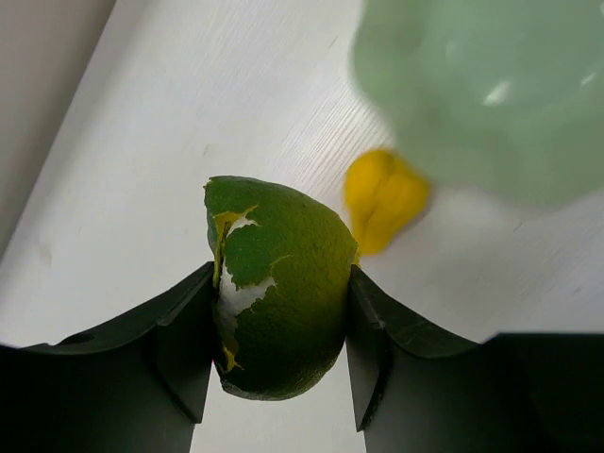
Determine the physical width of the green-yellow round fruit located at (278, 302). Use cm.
Approximately 4.2 cm.

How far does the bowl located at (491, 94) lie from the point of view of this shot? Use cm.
Its depth is about 27.5 cm.

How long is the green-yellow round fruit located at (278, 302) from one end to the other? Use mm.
Approximately 69 mm.

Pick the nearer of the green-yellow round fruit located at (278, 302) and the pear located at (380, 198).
The nearer one is the green-yellow round fruit.

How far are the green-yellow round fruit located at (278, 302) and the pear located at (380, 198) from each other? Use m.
It comes to 0.177 m.

